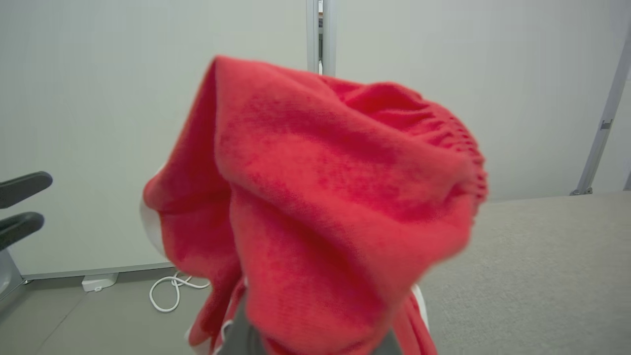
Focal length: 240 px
Tell me how far it is between point (541, 181) and point (557, 325).
1. 188.2 cm 2. 88.6 cm 3. 399.8 cm

2

From this vantage point, how far off is point (557, 325)?
1. 40.2 cm 2. 22.8 cm

2

I'd like the distance from the camera to point (109, 128).
1. 31.6 cm 2. 228.4 cm 3. 118.2 cm 4. 61.1 cm

4

Estimate the camera's range to point (484, 135).
1. 213.1 cm 2. 76.9 cm 3. 128.0 cm

2

Point (541, 181) vs point (429, 299): is the first one farther from the camera?
1. No 2. Yes

2

Tell me how far into the scene point (570, 77) sits, measured from the camera.
1. 73.1 cm 2. 41.2 cm

1

Please report the distance between the lens and point (521, 99).
1. 73.9 cm 2. 40.2 cm

1

